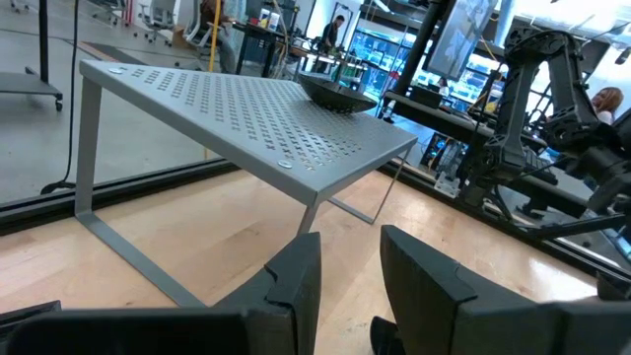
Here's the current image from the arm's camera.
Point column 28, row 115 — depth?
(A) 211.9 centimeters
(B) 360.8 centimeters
A
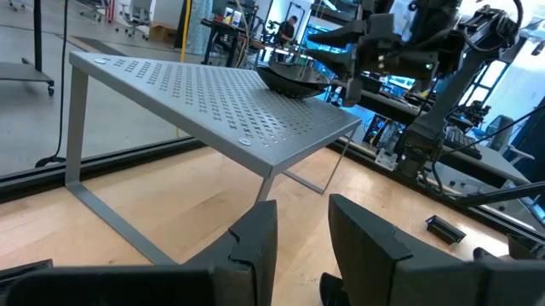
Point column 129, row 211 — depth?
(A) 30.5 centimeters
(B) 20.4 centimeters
A
